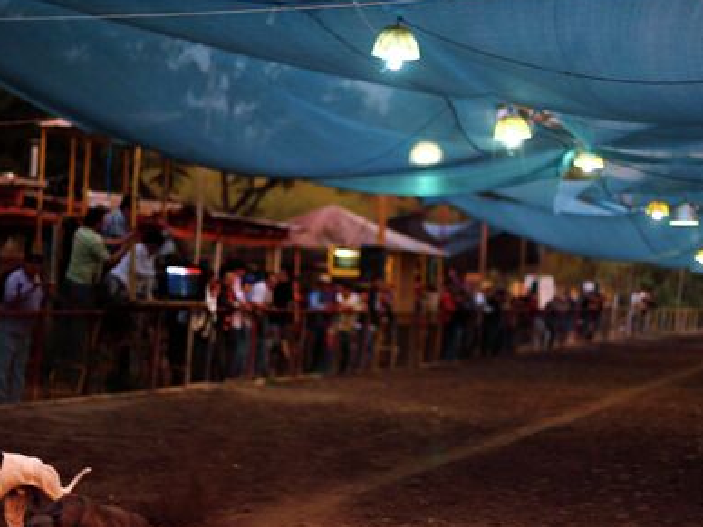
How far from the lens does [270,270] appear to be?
2812 centimetres

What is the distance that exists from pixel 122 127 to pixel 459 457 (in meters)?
5.90

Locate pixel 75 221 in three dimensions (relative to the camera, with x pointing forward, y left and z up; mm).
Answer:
(19996, 3820, 576)

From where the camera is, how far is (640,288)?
2711 inches

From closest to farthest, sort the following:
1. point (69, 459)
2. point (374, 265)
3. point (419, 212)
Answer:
point (69, 459) → point (374, 265) → point (419, 212)

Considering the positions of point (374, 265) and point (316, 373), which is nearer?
point (316, 373)

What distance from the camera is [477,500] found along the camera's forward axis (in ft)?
34.2

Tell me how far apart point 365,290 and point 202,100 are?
12.3 m

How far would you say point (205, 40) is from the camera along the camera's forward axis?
13.4 m

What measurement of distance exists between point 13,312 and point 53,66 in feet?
8.38

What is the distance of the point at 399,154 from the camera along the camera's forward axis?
18.8 meters

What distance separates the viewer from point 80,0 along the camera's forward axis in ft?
39.9

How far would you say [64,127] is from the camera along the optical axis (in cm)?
2000

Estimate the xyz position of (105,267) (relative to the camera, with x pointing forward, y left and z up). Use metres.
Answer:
(16.86, 2.87, -0.04)

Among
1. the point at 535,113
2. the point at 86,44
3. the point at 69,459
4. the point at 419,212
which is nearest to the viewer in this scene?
the point at 69,459

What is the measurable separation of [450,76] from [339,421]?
4.41 m

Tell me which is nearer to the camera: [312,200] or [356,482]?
[356,482]

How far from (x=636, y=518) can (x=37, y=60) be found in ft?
25.6

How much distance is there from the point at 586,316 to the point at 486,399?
84.0ft

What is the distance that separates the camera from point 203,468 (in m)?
11.6

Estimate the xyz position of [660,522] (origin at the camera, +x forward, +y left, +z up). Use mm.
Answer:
(9772, -2138, -1794)

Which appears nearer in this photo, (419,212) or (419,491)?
(419,491)

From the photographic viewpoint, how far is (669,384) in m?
25.3
